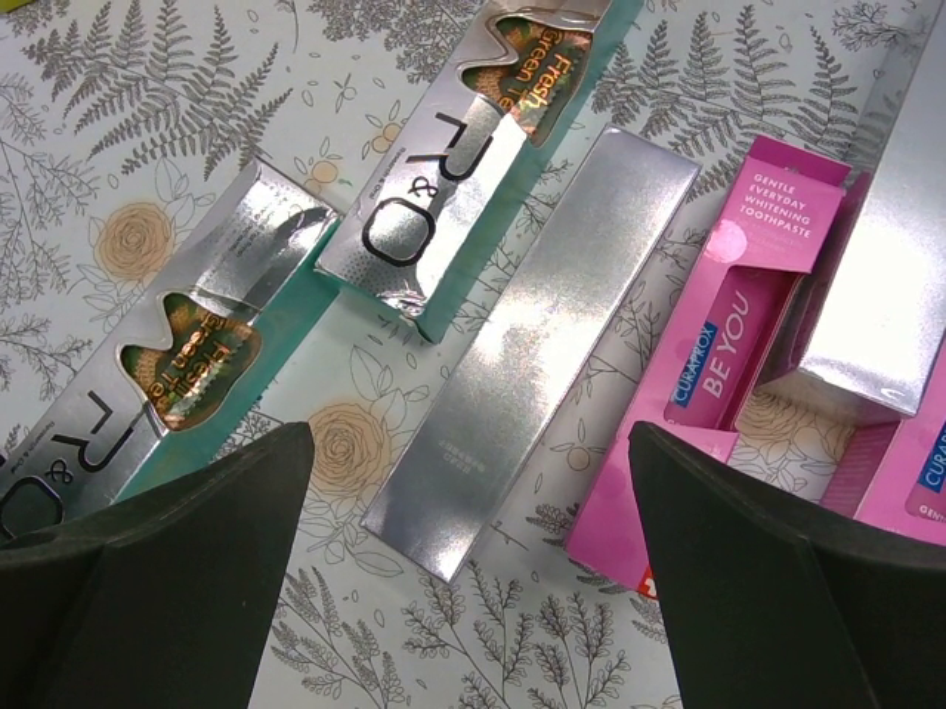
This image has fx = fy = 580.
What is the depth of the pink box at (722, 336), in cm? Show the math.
True span: about 17.1 cm
Opposite edges: (610, 577), (809, 153)
Span in the image = sqrt((809 - 610)^2 + (577 - 153)^2) = 468 px
Depth = focal length * true span / span in the image = 580 * 17.1 / 468 = 21.2 cm
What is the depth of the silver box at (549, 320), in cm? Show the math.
True span: about 16.4 cm
Opposite edges: (405, 554), (657, 148)
Span in the image = sqrt((657 - 405)^2 + (554 - 148)^2) = 478 px
Depth = focal length * true span / span in the image = 580 * 16.4 / 478 = 19.9 cm
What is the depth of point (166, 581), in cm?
8.0
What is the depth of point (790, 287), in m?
0.216
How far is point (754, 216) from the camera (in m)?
0.205
